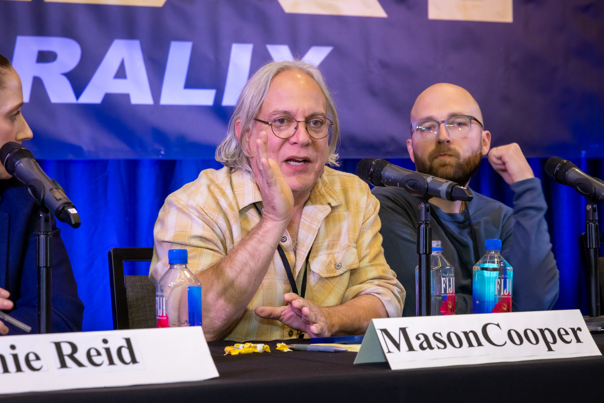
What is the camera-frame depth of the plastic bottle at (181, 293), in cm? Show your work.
Edges: (177, 249), (179, 326)
Real size parallel to the image plane ~ 8.9 cm
Size in the image = sqrt((179 - 177)**2 + (326 - 249)**2) = 77 px
Focal length ~ 2740 px
Depth = focal length * real size / size in the image = 2740 * 8.9 / 77 = 316.7 cm
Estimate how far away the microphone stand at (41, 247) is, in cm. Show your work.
Edges: (36, 178), (49, 332)
Real size parallel to the image plane ~ 17.0 cm
Size in the image = sqrt((49 - 36)**2 + (332 - 178)**2) = 155 px
Depth = focal length * real size / size in the image = 2740 * 17.0 / 155 = 300.5 cm
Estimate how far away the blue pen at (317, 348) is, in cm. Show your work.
Edges: (288, 346), (346, 349)
Real size parallel to the image plane ~ 6.4 cm
Size in the image = sqrt((346 - 288)**2 + (349 - 346)**2) = 58 px
Depth = focal length * real size / size in the image = 2740 * 6.4 / 58 = 302.3 cm
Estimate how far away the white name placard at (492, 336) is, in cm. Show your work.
Edges: (361, 345), (590, 334)
Real size parallel to the image plane ~ 24.7 cm
Size in the image = sqrt((590 - 361)**2 + (345 - 334)**2) = 229 px
Depth = focal length * real size / size in the image = 2740 * 24.7 / 229 = 295.5 cm
